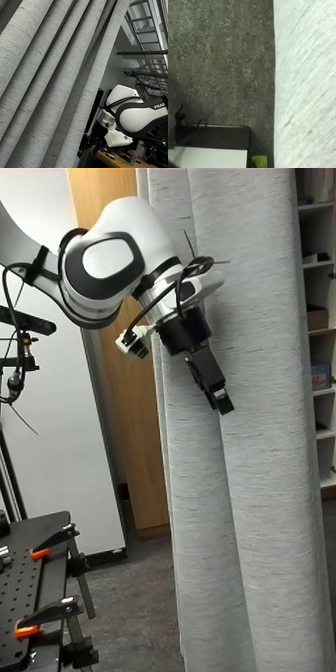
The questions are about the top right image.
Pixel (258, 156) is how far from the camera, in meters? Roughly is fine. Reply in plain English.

From where the picture was taken, pixel (258, 156) is about 2.0 m away.

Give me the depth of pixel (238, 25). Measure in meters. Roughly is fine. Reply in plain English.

The distance between the camera and pixel (238, 25) comes out to 1.5 m.

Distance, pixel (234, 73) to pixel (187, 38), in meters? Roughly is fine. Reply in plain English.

The distance separating pixel (234, 73) and pixel (187, 38) is roughly 0.3 m.

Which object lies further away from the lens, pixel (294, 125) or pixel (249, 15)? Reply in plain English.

Of pixel (294, 125) and pixel (249, 15), the one with the larger depth is pixel (249, 15).

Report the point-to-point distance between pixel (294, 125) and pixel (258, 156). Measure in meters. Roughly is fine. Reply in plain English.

Going straight from pixel (294, 125) to pixel (258, 156) covers 1.7 m.

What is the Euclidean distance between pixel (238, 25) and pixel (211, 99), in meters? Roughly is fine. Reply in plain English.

From pixel (238, 25) to pixel (211, 99) it is 0.4 m.

